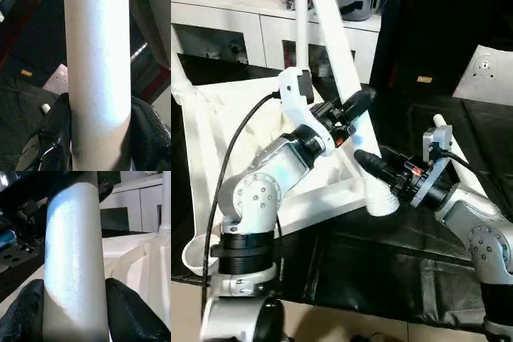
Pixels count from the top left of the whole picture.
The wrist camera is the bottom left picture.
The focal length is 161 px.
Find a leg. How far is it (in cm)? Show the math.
Location: (72, 261)
Edges: (44, 269), (104, 269)
Span in pixels = 104 - 44 = 60 px
True span: about 3.6 cm
Distance from the camera = focal length * true span / span in pixels = 161 * 3.6 / 60 = 9.7 cm
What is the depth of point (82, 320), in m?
0.083
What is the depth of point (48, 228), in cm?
10.9
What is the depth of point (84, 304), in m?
0.086
